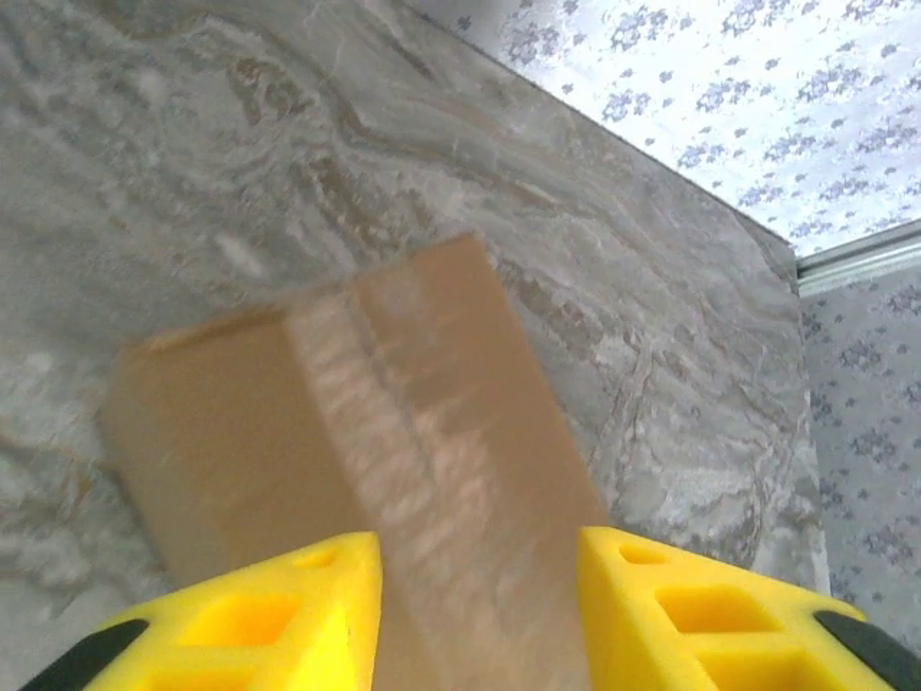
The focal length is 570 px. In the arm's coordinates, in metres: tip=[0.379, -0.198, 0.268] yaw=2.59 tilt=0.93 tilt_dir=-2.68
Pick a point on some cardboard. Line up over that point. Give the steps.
Cardboard: pixel (379, 402)
Going straight down, the gripper lands at: (300, 542)
Gap right in the picture: about 0.022 m
Gap up in the picture: about 0.043 m
Picture right, in the arm's axes = (cos(yaw), sin(yaw)) = (cos(2.59), sin(2.59)) = (-0.852, 0.524)
Picture up, in the arm's axes = (-sin(yaw), cos(yaw)) = (-0.524, -0.852)
Move = gap right * picture right + gap up * picture up = 0.022 * (-0.852, 0.524) + 0.043 * (-0.524, -0.852) = (-0.041, -0.025) m
Target = tip + move = (0.379, -0.198) + (-0.041, -0.025) = (0.338, -0.223) m
Length of the move = sqrt((-0.041)^2 + (-0.025)^2) = 0.048 m
Lined up before the move (within 0.02 m)? 0.048 >= 0.02, so no
